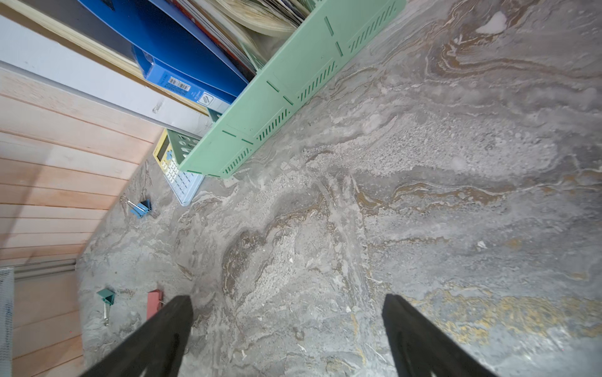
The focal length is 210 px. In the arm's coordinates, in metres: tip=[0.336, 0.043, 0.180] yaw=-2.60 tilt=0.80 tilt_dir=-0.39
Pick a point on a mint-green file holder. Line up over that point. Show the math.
Mint-green file holder: at (341, 24)
Where the gripper would land: (369, 255)
Gap right in the picture ≈ -0.003 m
Gap up in the picture ≈ 0.224 m
Picture right, in the arm's axes = (cos(yaw), sin(yaw)) = (cos(-2.60), sin(-2.60)) = (-0.857, -0.516)
Picture up, in the arm's axes = (-sin(yaw), cos(yaw)) = (0.516, -0.857)
Move = gap right × picture right + gap up × picture up = -0.003 × (-0.857, -0.516) + 0.224 × (0.516, -0.857) = (0.118, -0.190) m
Goal = tip + move = (0.336, 0.043) + (0.118, -0.190) = (0.454, -0.147) m
Length of the move = √(0.118² + (-0.190)²) = 0.224 m
Already lined up (within 0.02 m)? 0.224 ≥ 0.02, so no
